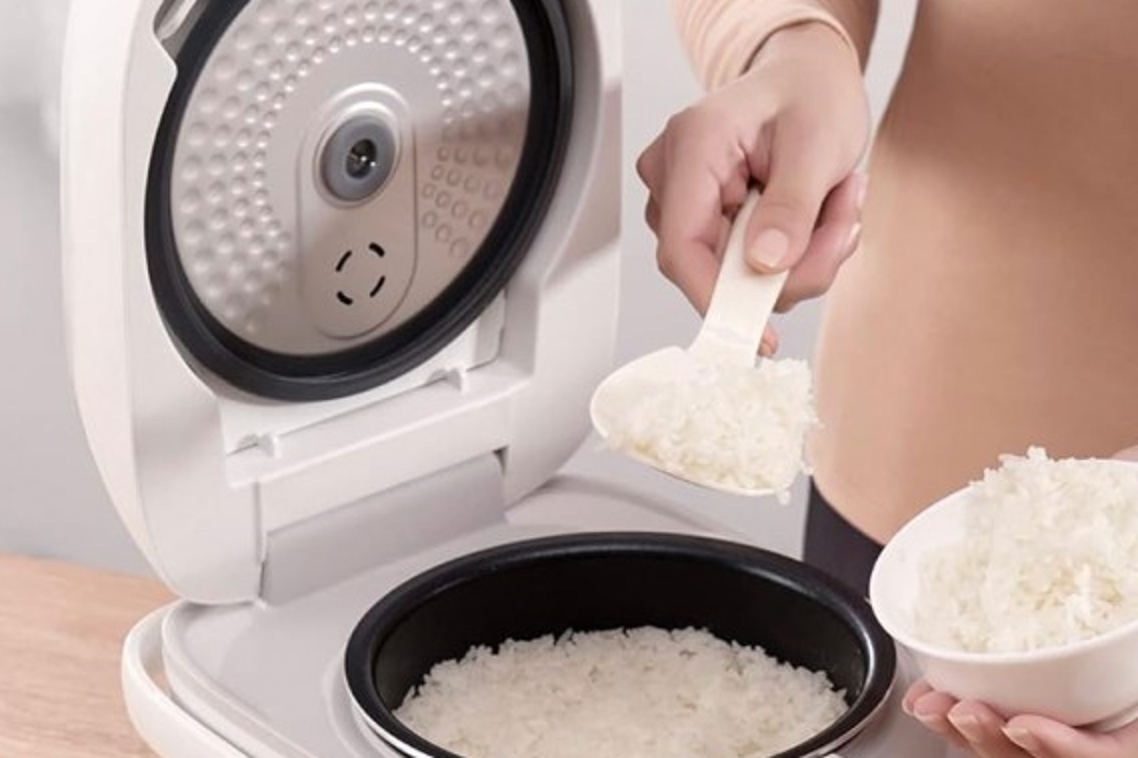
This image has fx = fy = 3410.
How distant is the white ceramic bowl near (1051, 671) from the black nonstick inner pot near (619, 603)? [meters] A rough figure will do.
0.3 m
Please compute the straight-line distance between the black rubber gasket ring near (497, 239) and the inner lid plate near (357, 143).
(a) 0.2 m
(b) 0.1 m
b
Would you say the white ceramic bowl near (1051, 671) is behind the black nonstick inner pot near (619, 603), depth-wise, from the camera's view?
(a) Yes
(b) No
b
